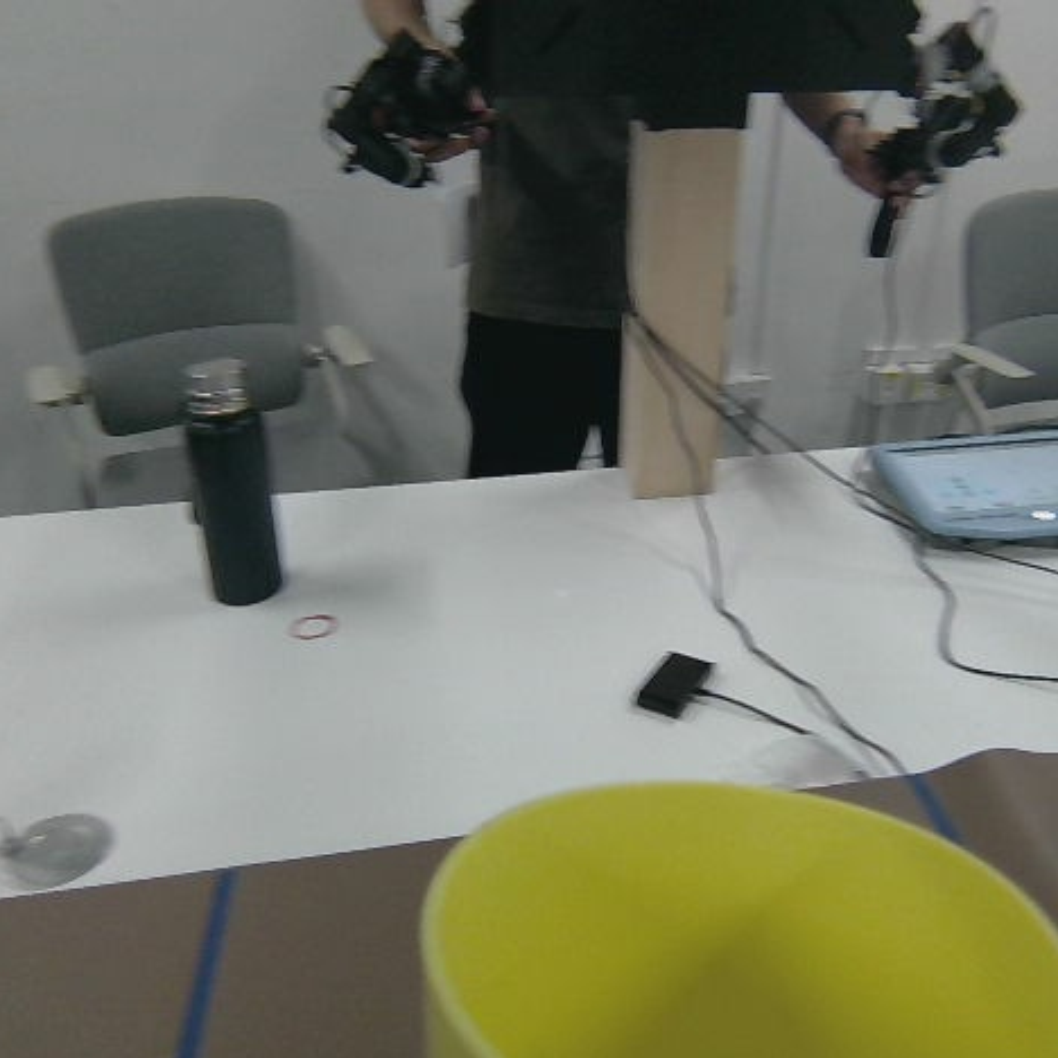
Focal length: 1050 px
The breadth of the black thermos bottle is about 0.062 m.
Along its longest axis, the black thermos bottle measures 0.228 m.
